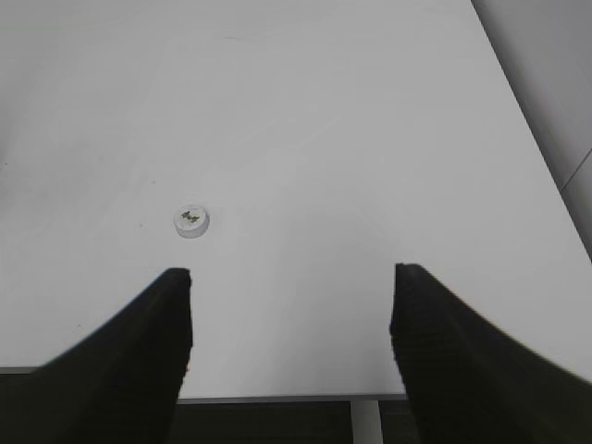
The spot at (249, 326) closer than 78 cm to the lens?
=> yes
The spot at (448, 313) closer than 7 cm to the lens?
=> no
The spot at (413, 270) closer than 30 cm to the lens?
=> yes
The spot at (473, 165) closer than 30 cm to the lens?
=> no
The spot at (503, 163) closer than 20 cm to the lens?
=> no
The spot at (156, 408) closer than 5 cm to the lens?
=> no
